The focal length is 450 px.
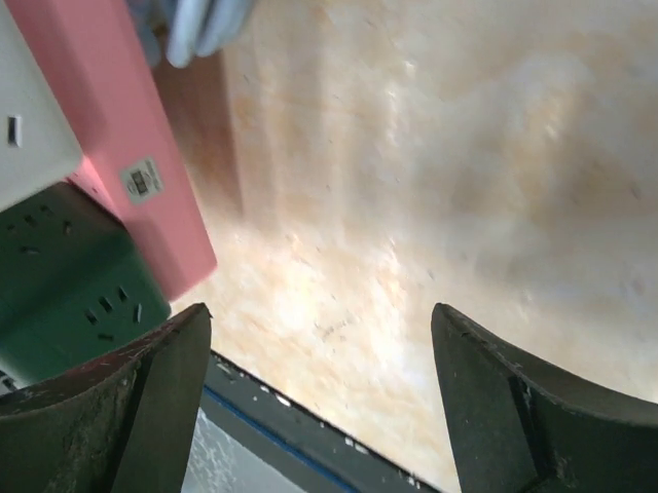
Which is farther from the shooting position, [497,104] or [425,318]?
[425,318]

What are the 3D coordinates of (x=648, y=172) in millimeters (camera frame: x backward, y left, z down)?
(-113, -82, -19)

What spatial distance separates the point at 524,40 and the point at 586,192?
45mm

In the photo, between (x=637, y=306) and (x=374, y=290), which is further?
(x=374, y=290)

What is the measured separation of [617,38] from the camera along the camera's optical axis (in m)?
0.10

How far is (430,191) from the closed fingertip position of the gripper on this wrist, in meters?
0.06

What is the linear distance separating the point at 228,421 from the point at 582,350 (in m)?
0.34

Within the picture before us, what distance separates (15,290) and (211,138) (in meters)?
0.11

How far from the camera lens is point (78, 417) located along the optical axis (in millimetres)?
68

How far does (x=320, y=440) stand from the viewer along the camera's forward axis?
1.052 feet

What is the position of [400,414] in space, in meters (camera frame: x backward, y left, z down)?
(-0.240, -0.039, 0.091)

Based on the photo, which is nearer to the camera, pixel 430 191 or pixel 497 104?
pixel 497 104

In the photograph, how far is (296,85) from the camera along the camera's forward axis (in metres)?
0.17

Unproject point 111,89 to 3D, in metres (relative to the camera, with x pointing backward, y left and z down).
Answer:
(-0.135, 0.066, -0.047)

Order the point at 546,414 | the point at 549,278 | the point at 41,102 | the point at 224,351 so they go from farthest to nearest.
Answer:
1. the point at 224,351
2. the point at 549,278
3. the point at 41,102
4. the point at 546,414

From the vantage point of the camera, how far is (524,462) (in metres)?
0.08

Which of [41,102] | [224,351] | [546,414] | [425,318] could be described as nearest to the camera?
[546,414]

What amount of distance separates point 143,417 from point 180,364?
2.3 cm

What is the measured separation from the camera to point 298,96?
0.17 metres

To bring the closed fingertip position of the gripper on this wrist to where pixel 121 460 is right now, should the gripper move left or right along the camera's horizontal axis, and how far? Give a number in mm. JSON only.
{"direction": "left", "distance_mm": 36}

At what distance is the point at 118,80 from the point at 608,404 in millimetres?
147

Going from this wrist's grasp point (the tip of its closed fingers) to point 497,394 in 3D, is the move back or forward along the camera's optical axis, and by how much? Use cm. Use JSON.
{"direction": "back", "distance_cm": 5.8}

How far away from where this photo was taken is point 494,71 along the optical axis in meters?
0.12

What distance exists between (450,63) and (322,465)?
1.006 feet

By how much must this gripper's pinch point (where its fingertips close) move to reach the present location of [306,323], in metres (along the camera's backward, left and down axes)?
(-0.102, 0.010, 0.022)

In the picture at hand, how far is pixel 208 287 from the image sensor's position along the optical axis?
12.03 inches

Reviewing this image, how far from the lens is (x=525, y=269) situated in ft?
0.49
